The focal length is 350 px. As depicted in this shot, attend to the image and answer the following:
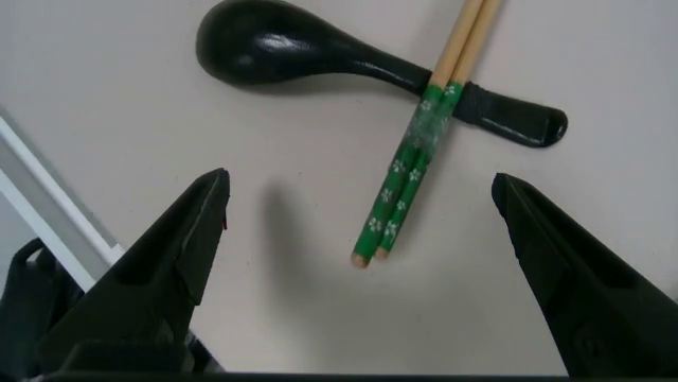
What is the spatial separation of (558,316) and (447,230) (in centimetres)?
5.4

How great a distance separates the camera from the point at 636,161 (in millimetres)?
143

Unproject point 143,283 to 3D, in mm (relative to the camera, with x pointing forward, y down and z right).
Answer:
(74, 21, -43)

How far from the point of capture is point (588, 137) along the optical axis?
0.471 ft

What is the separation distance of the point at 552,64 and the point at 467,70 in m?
0.039

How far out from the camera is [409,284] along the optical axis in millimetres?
132

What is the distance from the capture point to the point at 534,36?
14.8 cm

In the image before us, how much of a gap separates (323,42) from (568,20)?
109 mm

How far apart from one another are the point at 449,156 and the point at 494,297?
2.30 inches

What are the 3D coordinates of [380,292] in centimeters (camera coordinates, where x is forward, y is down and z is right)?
(13.2, 4.0, 1.6)

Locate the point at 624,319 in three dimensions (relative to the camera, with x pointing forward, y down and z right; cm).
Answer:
(6.7, 2.6, 5.7)

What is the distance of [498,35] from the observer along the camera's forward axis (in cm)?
14.7

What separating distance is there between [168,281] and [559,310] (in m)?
0.095

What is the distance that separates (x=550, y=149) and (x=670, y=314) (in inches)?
3.45

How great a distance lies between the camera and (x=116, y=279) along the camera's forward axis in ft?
0.238

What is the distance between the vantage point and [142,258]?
0.256 feet

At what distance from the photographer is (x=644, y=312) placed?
6.8cm

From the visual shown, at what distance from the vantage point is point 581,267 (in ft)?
0.256
